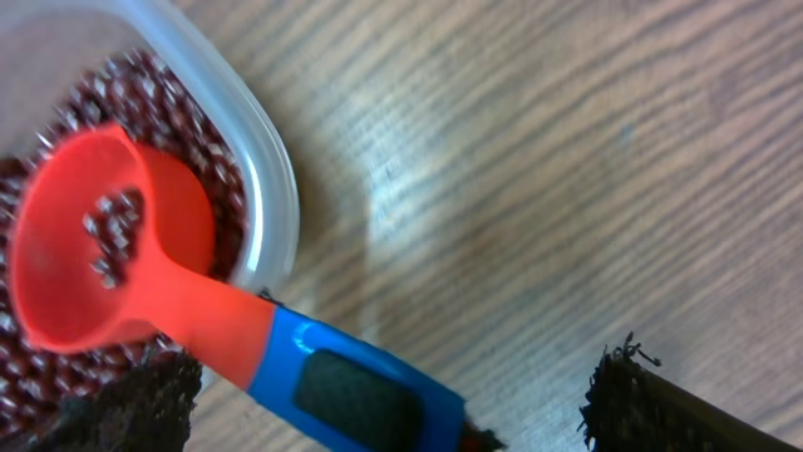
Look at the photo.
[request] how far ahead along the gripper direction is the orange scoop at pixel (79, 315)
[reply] 1.4 inches
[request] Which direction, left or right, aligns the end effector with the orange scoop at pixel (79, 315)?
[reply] left
